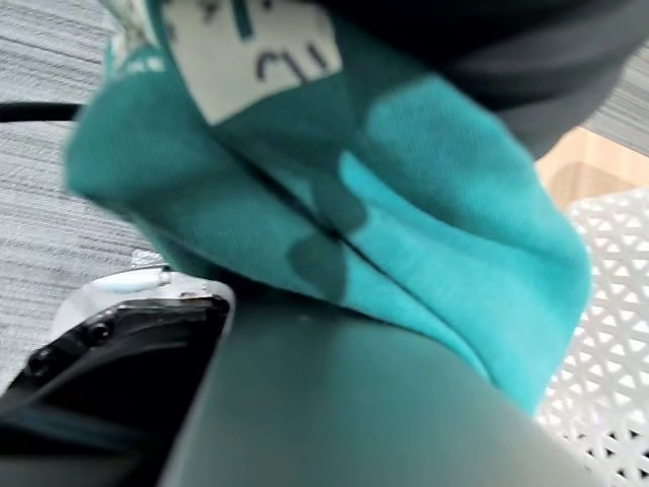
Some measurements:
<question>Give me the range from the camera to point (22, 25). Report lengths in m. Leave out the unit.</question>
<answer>0.646</answer>
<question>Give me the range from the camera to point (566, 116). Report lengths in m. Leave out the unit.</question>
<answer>0.074</answer>
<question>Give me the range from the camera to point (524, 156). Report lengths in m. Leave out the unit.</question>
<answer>0.065</answer>
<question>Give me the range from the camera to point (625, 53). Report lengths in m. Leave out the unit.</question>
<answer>0.061</answer>
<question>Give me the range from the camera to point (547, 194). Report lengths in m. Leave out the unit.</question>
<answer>0.074</answer>
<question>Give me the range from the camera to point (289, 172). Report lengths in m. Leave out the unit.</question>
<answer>0.062</answer>
